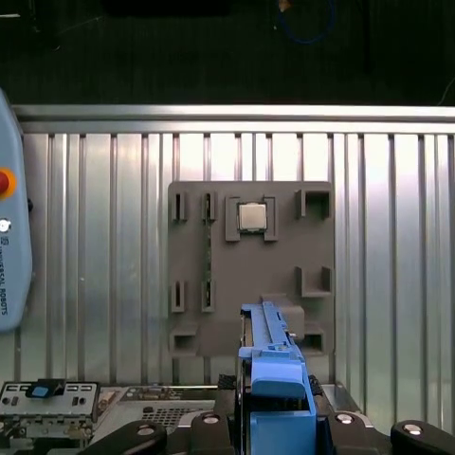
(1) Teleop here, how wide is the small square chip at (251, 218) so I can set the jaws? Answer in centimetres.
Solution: 3.2 cm
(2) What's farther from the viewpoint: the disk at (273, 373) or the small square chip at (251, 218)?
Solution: the small square chip
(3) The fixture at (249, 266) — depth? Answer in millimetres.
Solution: 465 mm
